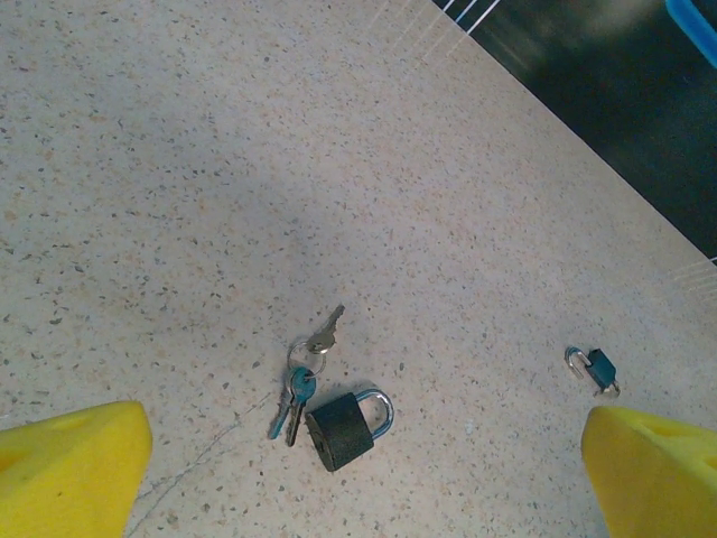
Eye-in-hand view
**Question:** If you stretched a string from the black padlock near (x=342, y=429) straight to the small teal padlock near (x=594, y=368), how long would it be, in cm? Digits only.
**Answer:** 25.9

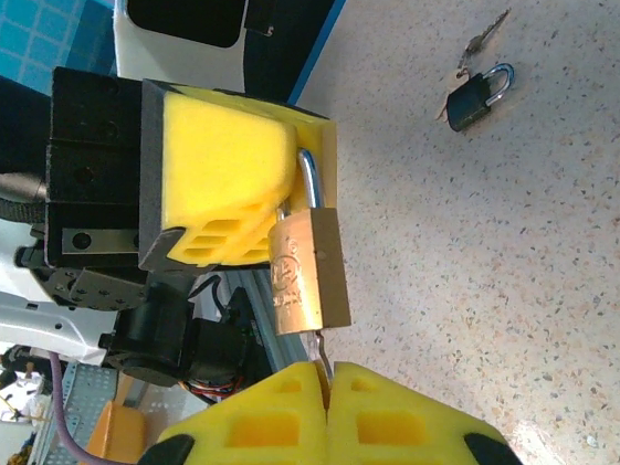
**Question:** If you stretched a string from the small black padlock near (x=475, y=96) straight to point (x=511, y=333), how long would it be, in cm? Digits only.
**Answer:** 15.5

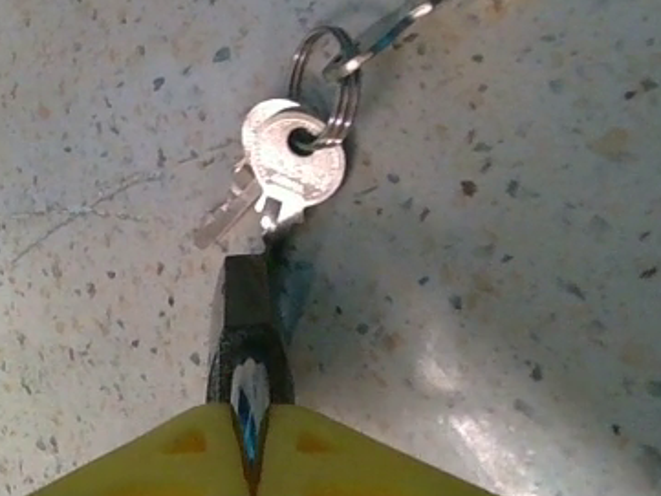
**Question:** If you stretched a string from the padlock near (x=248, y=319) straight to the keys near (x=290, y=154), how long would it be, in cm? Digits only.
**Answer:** 3.1

